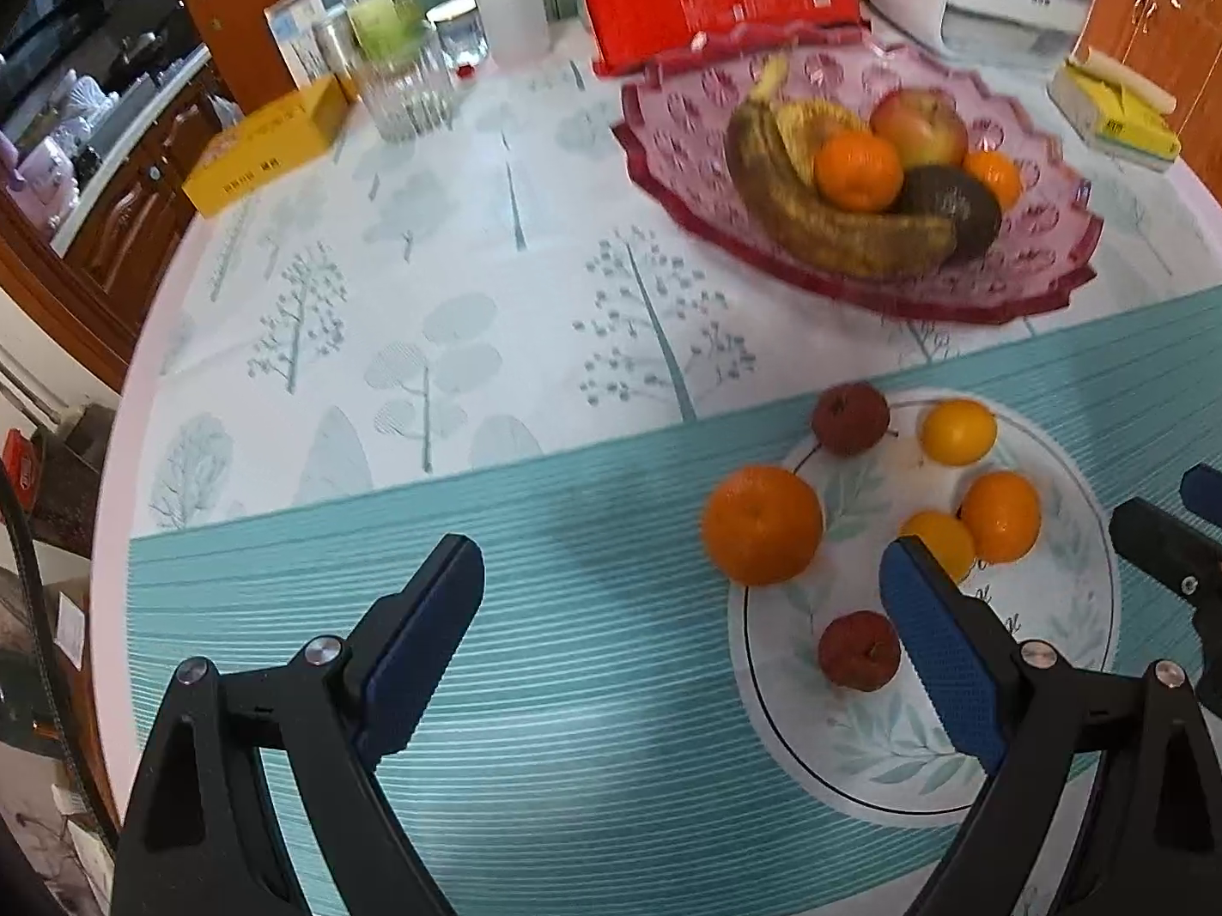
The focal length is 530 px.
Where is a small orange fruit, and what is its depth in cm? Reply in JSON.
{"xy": [762, 519], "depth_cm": 18.2}
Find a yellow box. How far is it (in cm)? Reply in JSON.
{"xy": [289, 131], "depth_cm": 34.6}
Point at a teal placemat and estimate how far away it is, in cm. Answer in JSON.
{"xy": [585, 775], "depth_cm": 16.9}
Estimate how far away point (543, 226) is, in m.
0.304
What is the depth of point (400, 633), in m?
0.073
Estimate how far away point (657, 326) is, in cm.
26.5
